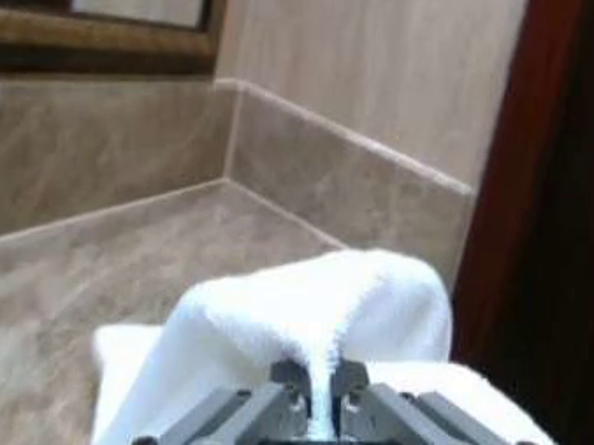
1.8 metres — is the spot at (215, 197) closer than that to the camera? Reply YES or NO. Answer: YES
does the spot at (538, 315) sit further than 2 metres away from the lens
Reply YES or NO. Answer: NO
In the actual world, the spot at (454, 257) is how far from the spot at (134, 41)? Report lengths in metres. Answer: Between the spot at (454, 257) and the spot at (134, 41), the distance is 0.454 metres.
